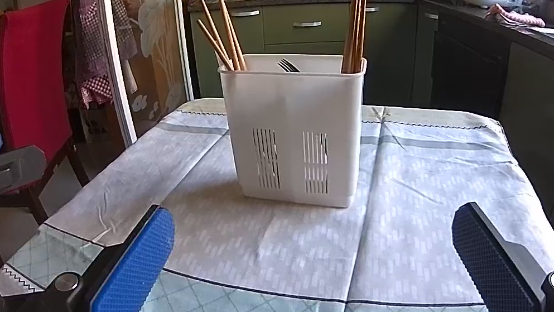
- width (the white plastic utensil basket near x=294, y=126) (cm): 14
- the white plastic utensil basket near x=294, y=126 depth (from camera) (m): 0.34
